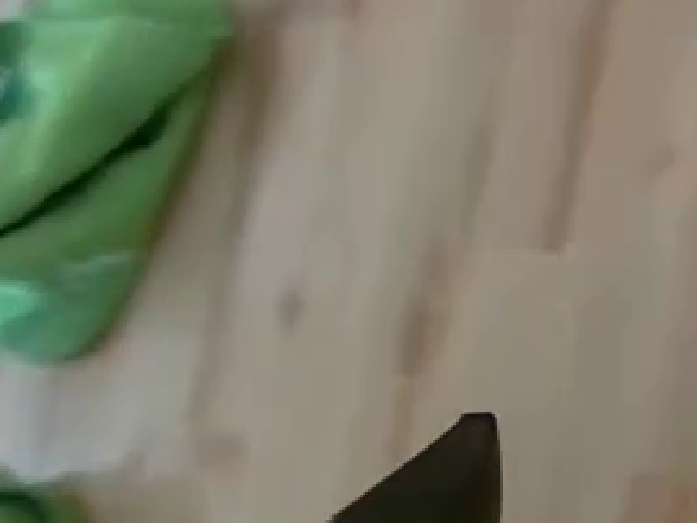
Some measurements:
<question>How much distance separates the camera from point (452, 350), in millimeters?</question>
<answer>approximately 357 mm</answer>
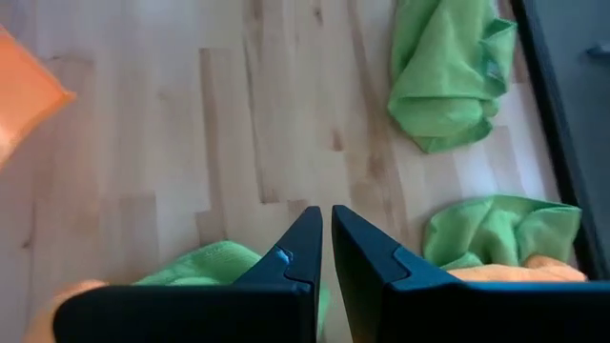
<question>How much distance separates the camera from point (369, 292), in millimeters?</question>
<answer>approximately 70 mm</answer>
